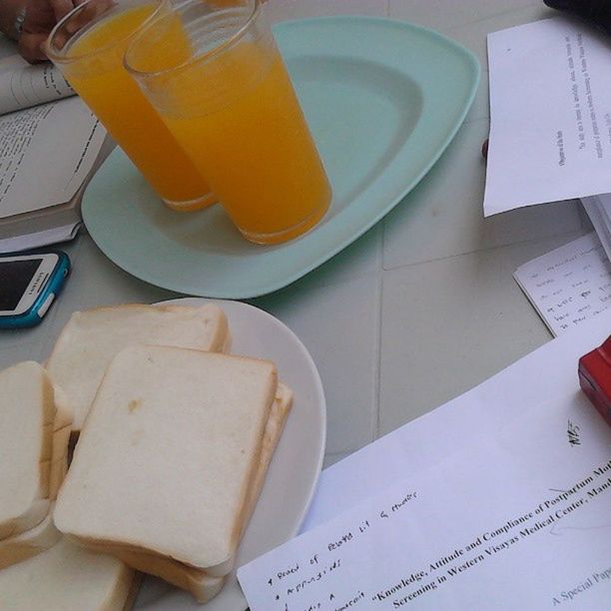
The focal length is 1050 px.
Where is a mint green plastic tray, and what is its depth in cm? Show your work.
Position in the image: (354, 137)
Edges: (130, 272), (468, 53)
Span in the image = sqrt((468 - 130)**2 + (272 - 53)**2) = 403 px
True span ~ 27.9 cm
Distance = focal length * true span / span in the image = 1050 * 27.9 / 403 = 72.7 cm
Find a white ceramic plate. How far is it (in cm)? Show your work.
Position in the image: (284, 462)
Edges: (230, 609), (293, 333)
Span in the image = sqrt((293 - 230)**2 + (609 - 333)**2) = 283 px
True span ~ 14.9 cm
Distance = focal length * true span / span in the image = 1050 * 14.9 / 283 = 55.3 cm
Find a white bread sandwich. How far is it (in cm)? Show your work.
Position in the image: (171, 455)
Edges: (119, 549), (227, 355)
Span in the image = sqrt((227 - 119)**2 + (549 - 355)**2) = 222 px
True span ~ 11.6 cm
Distance = focal length * true span / span in the image = 1050 * 11.6 / 222 = 54.9 cm
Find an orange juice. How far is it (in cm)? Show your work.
Position in the image: (250, 142)
Edges: (210, 60), (298, 234)
Span in the image = sqrt((298 - 210)**2 + (234 - 60)**2) = 195 px
True span ~ 11.6 cm
Distance = focal length * true span / span in the image = 1050 * 11.6 / 195 = 62.5 cm
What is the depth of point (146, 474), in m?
0.540
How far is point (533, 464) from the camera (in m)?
0.521
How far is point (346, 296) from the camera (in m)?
0.649
